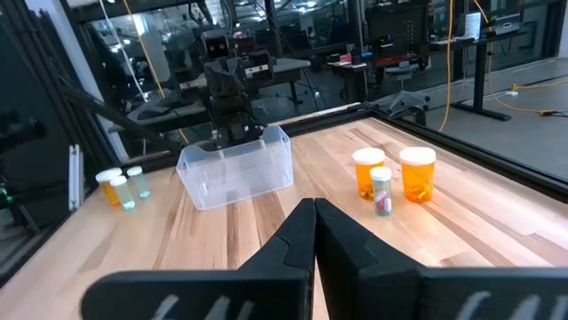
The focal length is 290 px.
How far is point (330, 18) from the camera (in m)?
3.47
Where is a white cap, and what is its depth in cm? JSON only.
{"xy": [367, 156], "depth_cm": 41.1}
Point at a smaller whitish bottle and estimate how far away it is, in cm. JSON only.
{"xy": [382, 173], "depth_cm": 36.5}
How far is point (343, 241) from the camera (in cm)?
7.0
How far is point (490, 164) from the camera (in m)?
0.43
